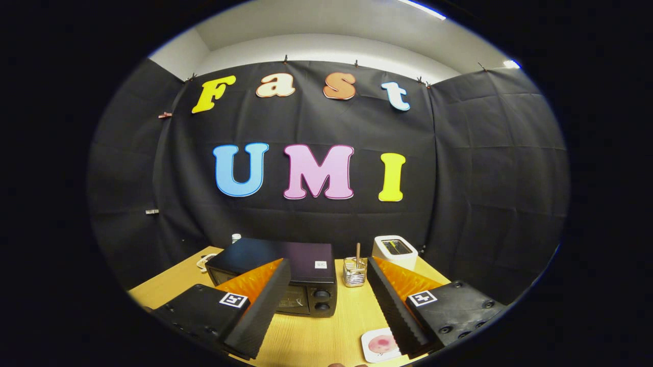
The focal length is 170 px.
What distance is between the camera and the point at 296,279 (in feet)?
1.040

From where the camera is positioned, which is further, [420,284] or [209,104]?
[209,104]

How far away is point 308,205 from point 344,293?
0.533m

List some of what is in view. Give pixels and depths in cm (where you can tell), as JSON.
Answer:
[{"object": "food plate", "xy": [378, 344]}, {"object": "closed toaster oven", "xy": [307, 270], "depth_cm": 35.9}]

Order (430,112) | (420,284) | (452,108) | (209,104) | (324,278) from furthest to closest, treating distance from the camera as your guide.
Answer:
1. (430,112)
2. (452,108)
3. (209,104)
4. (324,278)
5. (420,284)

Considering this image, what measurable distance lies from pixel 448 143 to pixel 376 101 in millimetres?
589

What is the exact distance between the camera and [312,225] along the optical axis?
0.878m

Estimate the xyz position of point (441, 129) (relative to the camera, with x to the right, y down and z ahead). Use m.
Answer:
(0.793, -0.500, 0.935)

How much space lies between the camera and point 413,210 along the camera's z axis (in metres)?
0.980

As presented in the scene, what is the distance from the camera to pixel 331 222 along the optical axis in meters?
0.892

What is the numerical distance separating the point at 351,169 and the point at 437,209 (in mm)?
705

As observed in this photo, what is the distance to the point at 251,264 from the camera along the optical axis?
0.351 metres

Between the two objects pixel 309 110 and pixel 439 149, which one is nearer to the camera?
pixel 309 110

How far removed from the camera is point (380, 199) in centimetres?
93.2

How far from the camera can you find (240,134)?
2.538 feet

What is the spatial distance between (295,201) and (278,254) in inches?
17.66

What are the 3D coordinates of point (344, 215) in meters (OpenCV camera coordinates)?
(0.074, 0.157, 0.902)

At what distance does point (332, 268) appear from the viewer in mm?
378
